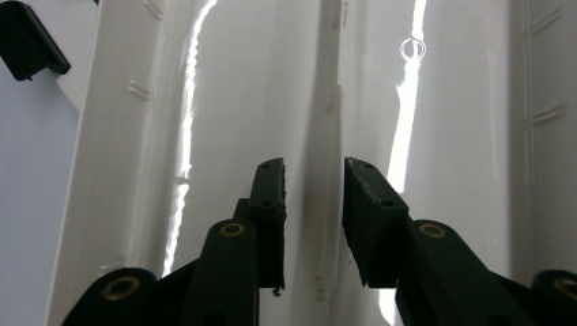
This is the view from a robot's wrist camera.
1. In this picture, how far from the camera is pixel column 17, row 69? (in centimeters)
Approx. 21.8 centimeters.
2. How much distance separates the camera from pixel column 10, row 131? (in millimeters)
Approx. 251 millimeters.
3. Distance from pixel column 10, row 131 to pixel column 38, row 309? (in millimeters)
Approx. 150 millimeters.
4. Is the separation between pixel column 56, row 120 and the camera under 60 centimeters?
Yes.
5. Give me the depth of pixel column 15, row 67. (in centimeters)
Approx. 21.8 centimeters.
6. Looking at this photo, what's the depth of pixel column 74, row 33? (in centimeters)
Approx. 23.9 centimeters.
